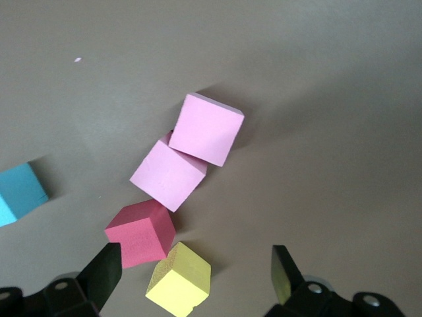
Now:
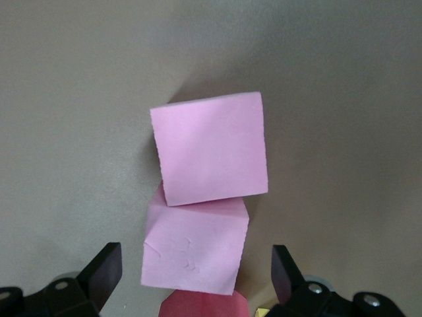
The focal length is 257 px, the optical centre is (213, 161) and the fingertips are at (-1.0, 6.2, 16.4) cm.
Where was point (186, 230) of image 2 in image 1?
[170, 164]
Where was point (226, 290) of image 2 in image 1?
[172, 208]
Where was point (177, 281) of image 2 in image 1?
[149, 188]
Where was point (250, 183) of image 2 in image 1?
[216, 157]
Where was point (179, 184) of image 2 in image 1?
[180, 138]
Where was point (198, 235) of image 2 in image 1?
[175, 170]
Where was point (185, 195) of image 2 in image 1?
[180, 145]
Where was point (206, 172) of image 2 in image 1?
[198, 139]
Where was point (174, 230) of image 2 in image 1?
[164, 161]
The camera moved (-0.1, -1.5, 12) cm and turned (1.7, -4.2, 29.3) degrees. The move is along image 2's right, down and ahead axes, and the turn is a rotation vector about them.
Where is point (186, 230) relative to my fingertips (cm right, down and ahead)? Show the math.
Match in image 1: (170, 164)
Lens distortion: small
Without the rotation = (170, 164) rotated by (-1.7, 4.2, -29.3) degrees = (197, 187)
Shift in y = 187 − 230 = -43 px
Pixels from centre = 187 − 161 = 26 px
Depth = (focal length × move down − pixels from centre × move ahead) / shift = (257 × (-1.5) − 26 × 12) / (-43) = (-385.5 − 312) / (-43) = -697.5 / (-43) = 16.2 cm
Right of the camera = (x − centre x) × depth / focal length = (186 − 213) × 16.2 / 257 = -1.7 cm
Down from the camera = (y − centre y) × depth / focal length = (230 − 161) × 16.2 / 257 = 4.3 cm
From the fingertips = (right, down, depth) − fingertips = (-1.7, 4.3, 16.2) − (-1.0, 6.2, 16.4) = (-0.7, -1.9, -0.2) cm
Would the fingertips close on that exact spot? no
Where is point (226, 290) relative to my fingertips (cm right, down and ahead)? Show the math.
Match in image 1: (172, 208)
Lens distortion: small
Without the rotation = (172, 208) rotated by (-1.7, 4.2, -29.3) degrees = (220, 225)
Shift in y = 225 − 290 = -65 px
Pixels from centre = 225 − 161 = 64 px
Depth = (focal length × move down − pixels from centre × move ahead) / shift = (257 × (-1.5) − 64 × 12) / (-65) = (-385.5 − 768) / (-65) = -1153.5 / (-65) = 17.7 cm
Right of the camera = (x − centre x) × depth / focal length = (226 − 213) × 17.7 / 257 = 0.9 cm
Down from the camera = (y − centre y) × depth / focal length = (290 − 161) × 17.7 / 257 = 8.9 cm
From the fingertips = (right, down, depth) − fingertips = (0.9, 8.9, 17.7) − (-1.0, 6.2, 16.4) = (1.9, 2.7, 1.3) cm
Would the fingertips close on that exact spot? no
